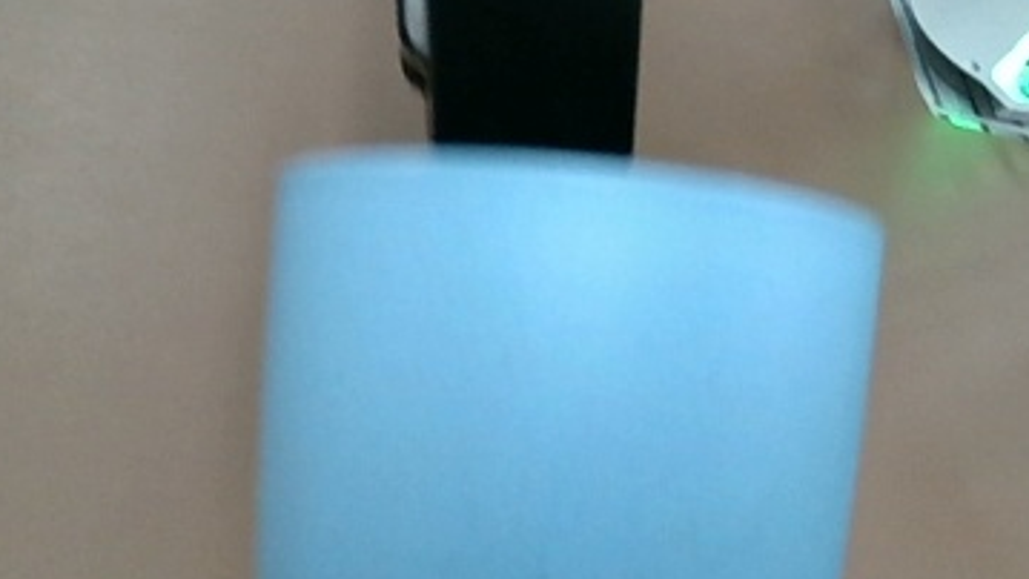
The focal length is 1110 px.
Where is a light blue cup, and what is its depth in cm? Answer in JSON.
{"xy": [568, 379], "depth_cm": 11.6}
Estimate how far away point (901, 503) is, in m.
0.618
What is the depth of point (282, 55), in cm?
67.1
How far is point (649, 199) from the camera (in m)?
0.116
